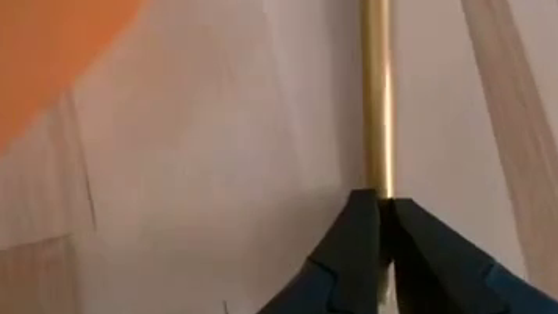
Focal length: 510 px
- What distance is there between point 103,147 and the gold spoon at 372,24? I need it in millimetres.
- 53 millimetres
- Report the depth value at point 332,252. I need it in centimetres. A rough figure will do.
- 8 centimetres
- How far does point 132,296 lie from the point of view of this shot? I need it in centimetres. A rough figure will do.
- 10 centimetres
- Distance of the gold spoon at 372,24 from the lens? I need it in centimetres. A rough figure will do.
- 9 centimetres
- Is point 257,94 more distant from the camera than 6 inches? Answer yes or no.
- no
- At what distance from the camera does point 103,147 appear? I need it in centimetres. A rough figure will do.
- 10 centimetres
